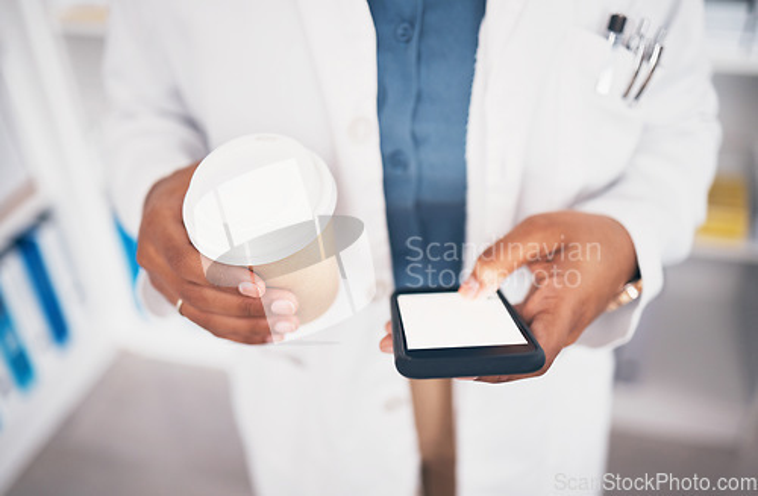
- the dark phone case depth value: 0.44 m
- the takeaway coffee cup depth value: 0.41 m
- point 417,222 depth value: 0.56 m
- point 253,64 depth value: 0.54 m
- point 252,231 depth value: 0.41 m
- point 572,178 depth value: 0.57 m
